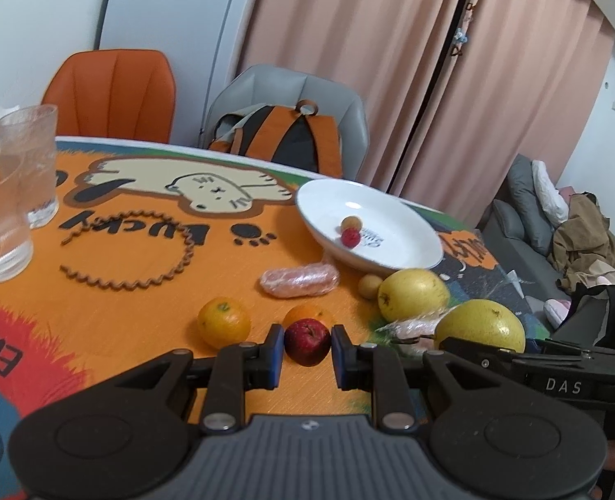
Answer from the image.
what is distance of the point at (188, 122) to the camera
approximately 98.9 centimeters

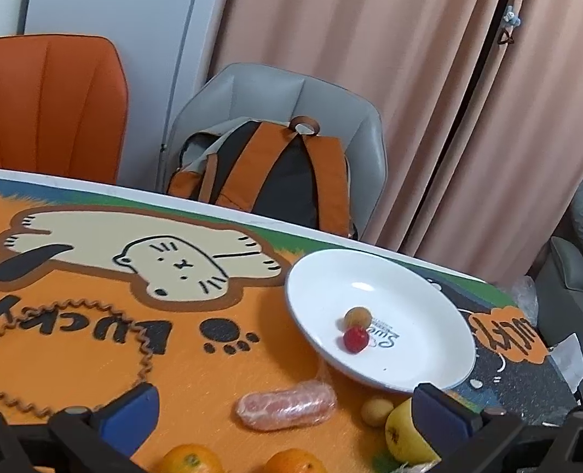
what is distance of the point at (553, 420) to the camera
approximately 36.7 centimeters

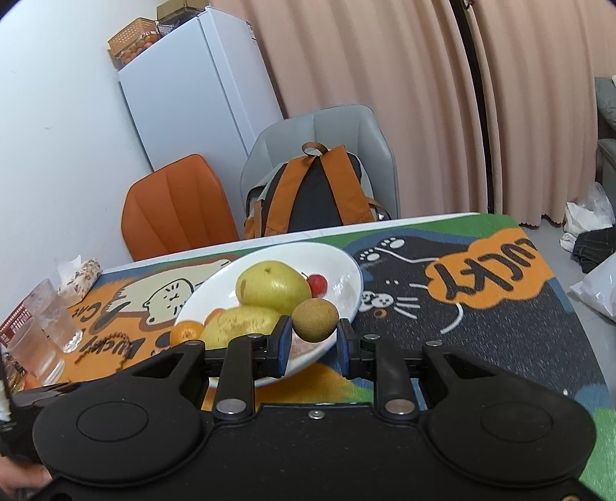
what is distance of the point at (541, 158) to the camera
approximately 112.9 centimeters

